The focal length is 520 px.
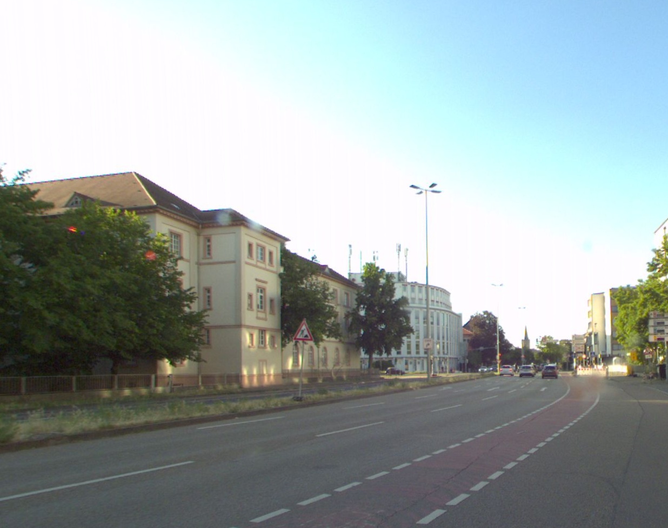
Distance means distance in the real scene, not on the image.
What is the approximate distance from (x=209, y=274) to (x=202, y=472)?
37.8 m

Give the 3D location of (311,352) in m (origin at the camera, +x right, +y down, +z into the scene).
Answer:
(-2.36, 10.09, 62.09)

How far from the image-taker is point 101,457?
9.33m

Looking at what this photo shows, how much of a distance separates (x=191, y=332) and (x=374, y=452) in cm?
3674

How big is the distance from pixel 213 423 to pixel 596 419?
1002 cm

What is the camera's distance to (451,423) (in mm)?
12424

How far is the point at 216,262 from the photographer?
44.6 meters

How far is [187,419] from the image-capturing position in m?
13.7

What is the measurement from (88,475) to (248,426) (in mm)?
5457

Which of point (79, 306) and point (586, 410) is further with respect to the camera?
point (79, 306)

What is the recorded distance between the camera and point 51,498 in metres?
6.54

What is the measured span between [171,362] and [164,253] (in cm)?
832

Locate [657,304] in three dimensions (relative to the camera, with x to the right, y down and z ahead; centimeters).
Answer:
(2559, 273, 3743)

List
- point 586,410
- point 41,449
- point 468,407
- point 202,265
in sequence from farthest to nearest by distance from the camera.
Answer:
point 202,265 > point 468,407 > point 586,410 > point 41,449

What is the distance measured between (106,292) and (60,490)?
25925 millimetres

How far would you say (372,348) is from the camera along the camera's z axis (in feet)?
232

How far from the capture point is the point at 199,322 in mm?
43603

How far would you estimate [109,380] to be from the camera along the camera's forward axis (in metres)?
34.5

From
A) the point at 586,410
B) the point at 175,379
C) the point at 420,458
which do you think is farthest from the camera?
the point at 175,379

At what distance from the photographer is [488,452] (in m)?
8.18

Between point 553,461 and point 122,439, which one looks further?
point 122,439

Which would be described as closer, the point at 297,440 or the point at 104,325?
the point at 297,440

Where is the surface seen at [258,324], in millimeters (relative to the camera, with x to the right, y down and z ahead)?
(-5773, 4971, 44906)
